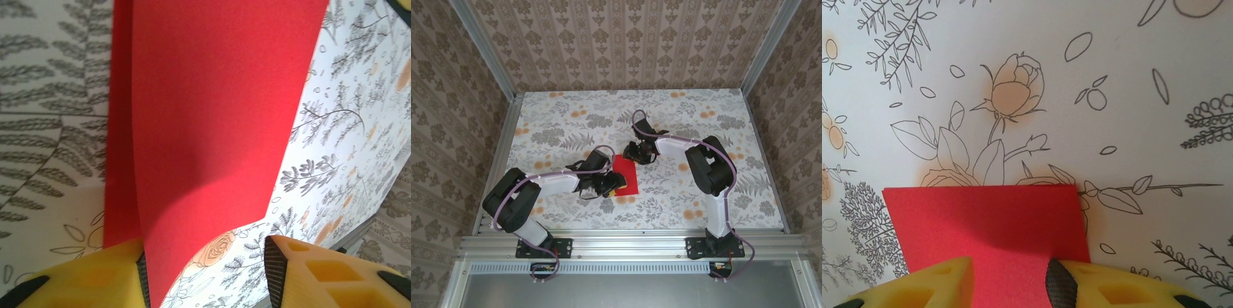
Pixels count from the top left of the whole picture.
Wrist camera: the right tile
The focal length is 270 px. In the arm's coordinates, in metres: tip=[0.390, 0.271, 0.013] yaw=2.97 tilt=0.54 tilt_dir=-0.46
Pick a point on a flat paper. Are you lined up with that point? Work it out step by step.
Flat paper: pixel (988, 220)
Going straight down, the gripper lands at: (1022, 261)
Error right in the image ≈ -0.015 m
Error up in the image ≈ 0.014 m
Image right, in the arm's axes = (cos(yaw), sin(yaw)) = (cos(2.97), sin(2.97)) = (-0.985, 0.171)
Image up, in the arm's axes = (-sin(yaw), cos(yaw)) = (-0.171, -0.985)
Move = error right × image right + error up × image up = -0.015 × (-0.985, 0.171) + 0.014 × (-0.171, -0.985) = (0.012, -0.016) m
Goal = tip + move = (0.390, 0.271) + (0.012, -0.016) = (0.402, 0.255) m
Length of the move = √(0.012² + (-0.016)²) = 0.02000 m
Lined up (within 0.02 m)? 0.02000 ≥ 0.02, so no
